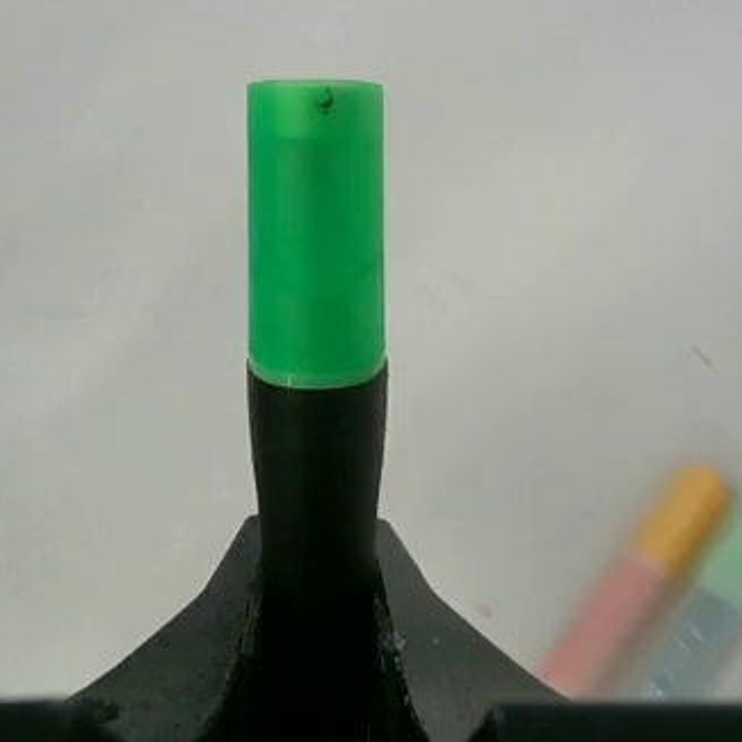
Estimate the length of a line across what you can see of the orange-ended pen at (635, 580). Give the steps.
True size ≈ 2.2 cm
Edge pixels: (612, 563), (662, 599)
Apparent size = √((662 - 612)² + (599 - 563)²) = 62 px
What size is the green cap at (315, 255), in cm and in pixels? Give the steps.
True size ≈ 3.1 cm
Edge pixels: (314, 80), (317, 386)
Apparent size = √((317 - 314)² + (386 - 80)²) = 306 px
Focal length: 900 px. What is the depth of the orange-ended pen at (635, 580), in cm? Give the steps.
Distance = focal length · true size / apparent size = 900 · 2.2 / 62 = 31.9 cm
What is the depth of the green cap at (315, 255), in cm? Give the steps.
Distance = focal length · true size / apparent size = 900 · 3.1 / 306 = 9.1 cm
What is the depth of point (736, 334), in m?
0.366
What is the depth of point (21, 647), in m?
0.402
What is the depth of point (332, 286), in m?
0.092
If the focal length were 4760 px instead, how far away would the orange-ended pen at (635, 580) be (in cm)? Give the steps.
Distance = focal length · true size / apparent size = 4760 · 2.2 / 62 = 168.9 cm
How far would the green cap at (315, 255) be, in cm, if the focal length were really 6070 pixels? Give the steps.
Distance = focal length · true size / apparent size = 6070 · 3.1 / 306 = 61.5 cm
